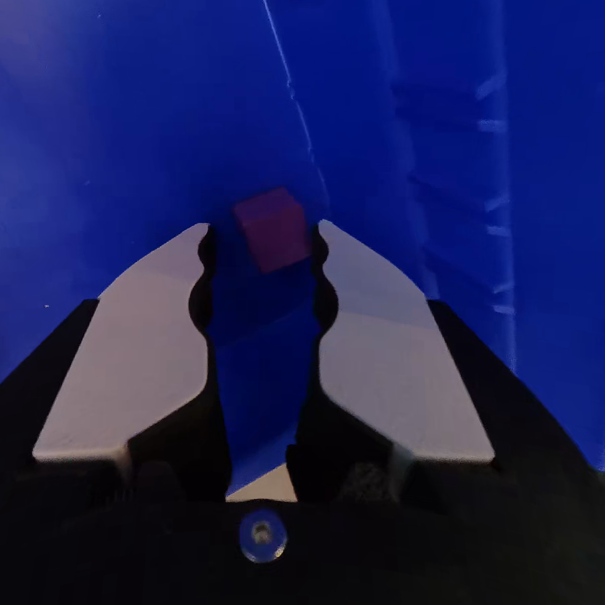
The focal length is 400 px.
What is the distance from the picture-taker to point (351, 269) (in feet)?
0.339

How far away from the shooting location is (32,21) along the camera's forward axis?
3.50 inches

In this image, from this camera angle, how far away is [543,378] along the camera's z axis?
106 mm

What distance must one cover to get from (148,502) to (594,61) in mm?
83

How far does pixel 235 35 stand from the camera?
11.0 cm

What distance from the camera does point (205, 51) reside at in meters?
0.109

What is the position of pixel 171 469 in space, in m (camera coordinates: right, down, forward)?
(-0.020, 0.024, 0.060)

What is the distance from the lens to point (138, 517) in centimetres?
5.2

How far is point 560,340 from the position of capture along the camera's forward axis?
0.307 feet

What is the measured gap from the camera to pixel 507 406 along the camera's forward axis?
0.075 metres

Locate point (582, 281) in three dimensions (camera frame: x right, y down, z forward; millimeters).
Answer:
(50, -5, 79)

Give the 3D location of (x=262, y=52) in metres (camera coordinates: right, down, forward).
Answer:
(-0.013, -0.078, 0.115)

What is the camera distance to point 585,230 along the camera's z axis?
7.2cm
